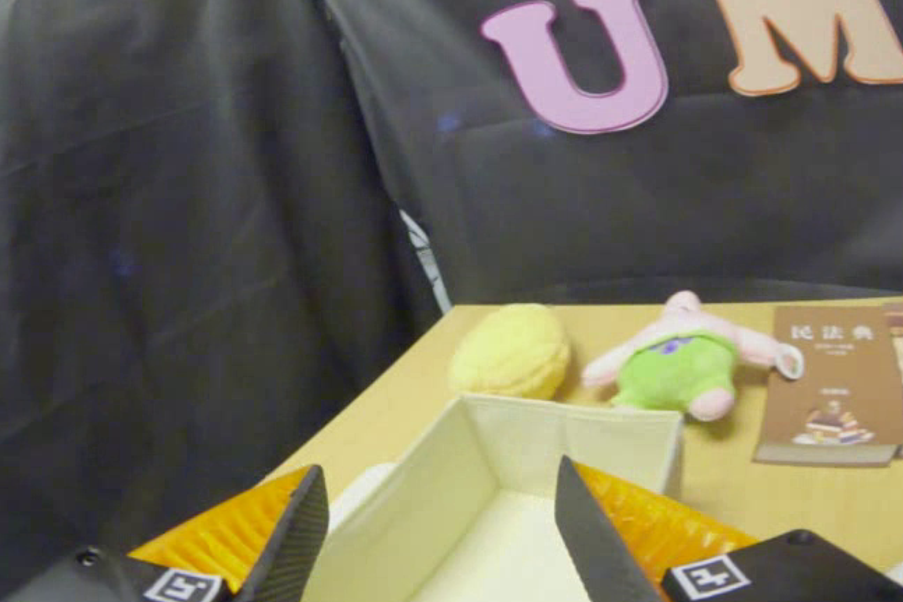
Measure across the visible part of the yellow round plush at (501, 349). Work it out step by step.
Real size: about 15.0 cm
Edges: (456, 347), (572, 354)
Apparent size = sqrt((572 - 456)^2 + (354 - 347)^2) = 116 px
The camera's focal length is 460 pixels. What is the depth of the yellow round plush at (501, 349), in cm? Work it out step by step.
Depth = focal length * real size / apparent size = 460 * 15.0 / 116 = 59.5 cm
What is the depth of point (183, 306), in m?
0.652
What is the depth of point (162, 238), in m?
0.626
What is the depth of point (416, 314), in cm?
103.7
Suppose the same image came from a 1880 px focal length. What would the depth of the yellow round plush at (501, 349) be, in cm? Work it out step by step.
Depth = focal length * real size / apparent size = 1880 * 15.0 / 116 = 243.1 cm
